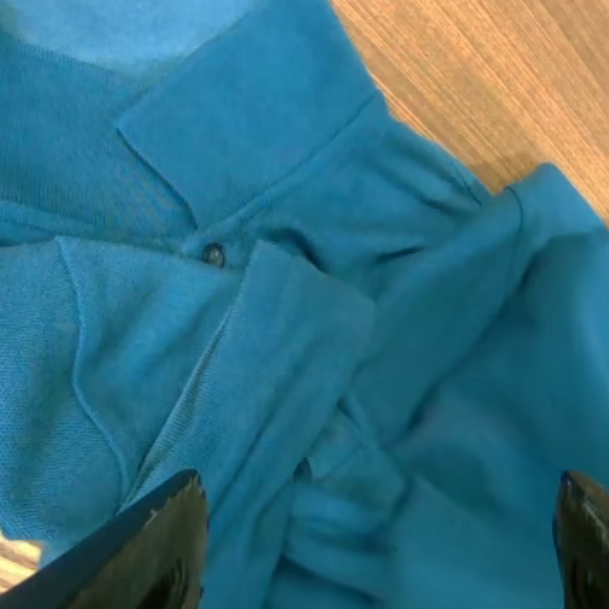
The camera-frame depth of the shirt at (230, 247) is 26.3 centimeters.
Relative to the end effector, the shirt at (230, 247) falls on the left.
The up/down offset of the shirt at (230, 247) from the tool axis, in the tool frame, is 2.1 centimeters down.
